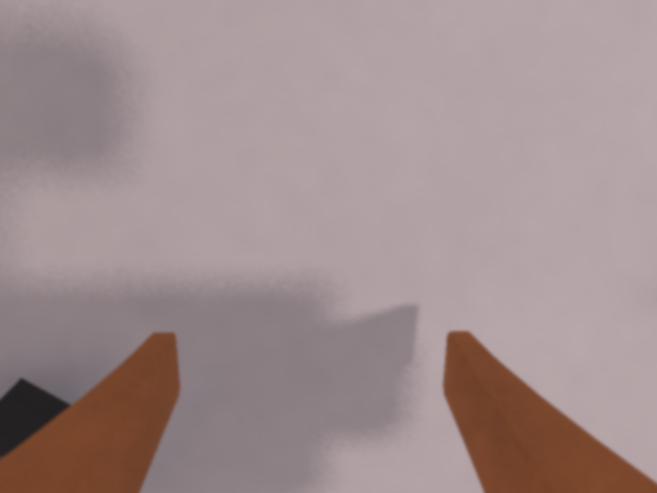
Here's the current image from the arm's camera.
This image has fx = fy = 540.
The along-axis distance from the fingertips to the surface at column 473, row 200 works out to 2.0cm.
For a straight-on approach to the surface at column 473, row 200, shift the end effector 4.1cm to the right and 3.5cm up.
